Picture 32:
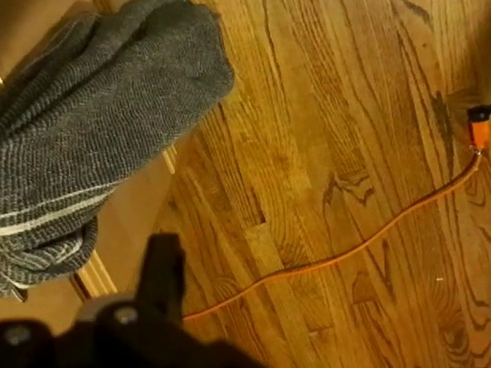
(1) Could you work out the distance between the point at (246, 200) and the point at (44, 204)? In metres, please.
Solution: It comes to 0.868 m.
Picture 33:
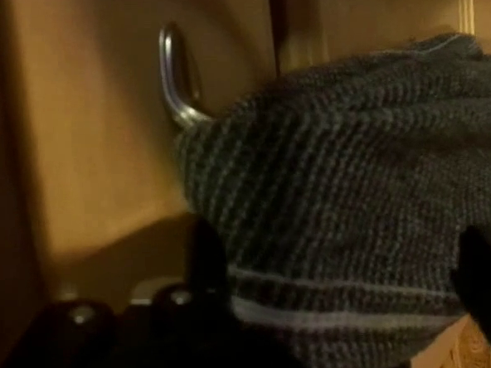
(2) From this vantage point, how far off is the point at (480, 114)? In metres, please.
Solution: The point at (480, 114) sits about 0.224 m away.
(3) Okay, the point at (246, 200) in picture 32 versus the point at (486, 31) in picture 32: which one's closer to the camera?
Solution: The point at (486, 31) in picture 32, by the look of it.
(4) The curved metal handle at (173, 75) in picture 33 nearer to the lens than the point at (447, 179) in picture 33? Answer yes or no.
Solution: yes
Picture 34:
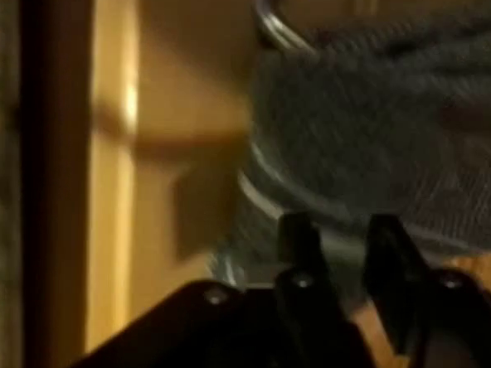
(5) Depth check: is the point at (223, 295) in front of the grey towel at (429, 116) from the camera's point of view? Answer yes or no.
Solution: yes
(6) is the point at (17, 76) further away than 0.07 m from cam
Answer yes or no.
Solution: yes
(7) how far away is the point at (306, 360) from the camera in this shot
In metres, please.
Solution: It's 0.093 m away.
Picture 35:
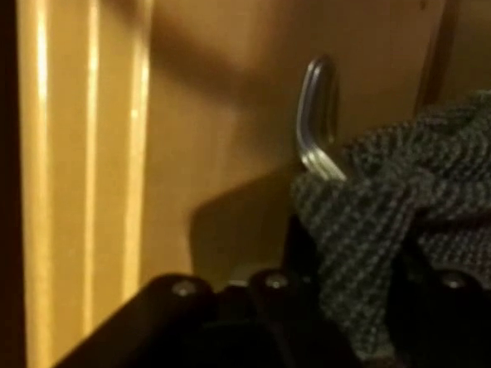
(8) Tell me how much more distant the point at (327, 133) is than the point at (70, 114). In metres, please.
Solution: 0.043 m behind.
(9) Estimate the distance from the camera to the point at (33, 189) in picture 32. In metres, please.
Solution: Somewhere near 0.373 m.
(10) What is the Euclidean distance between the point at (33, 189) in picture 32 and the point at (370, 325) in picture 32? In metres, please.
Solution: roughly 1.113 m
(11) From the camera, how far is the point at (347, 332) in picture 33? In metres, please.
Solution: Roughly 0.168 m from the viewpoint.
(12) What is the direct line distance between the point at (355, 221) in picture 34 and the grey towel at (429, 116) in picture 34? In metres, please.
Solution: Around 0.041 m.
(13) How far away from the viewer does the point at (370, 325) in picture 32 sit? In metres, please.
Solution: About 1.358 m from the camera.
